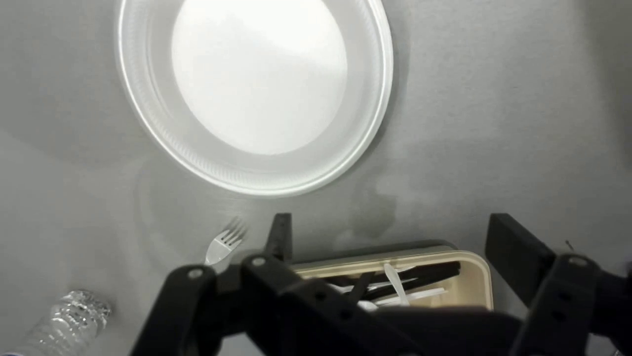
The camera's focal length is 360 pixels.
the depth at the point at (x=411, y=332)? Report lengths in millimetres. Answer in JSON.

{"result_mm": 87}

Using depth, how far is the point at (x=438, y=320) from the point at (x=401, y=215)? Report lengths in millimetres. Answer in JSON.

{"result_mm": 266}

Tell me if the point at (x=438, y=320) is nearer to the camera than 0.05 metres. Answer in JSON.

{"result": false}

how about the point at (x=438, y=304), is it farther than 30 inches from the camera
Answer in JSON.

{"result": false}

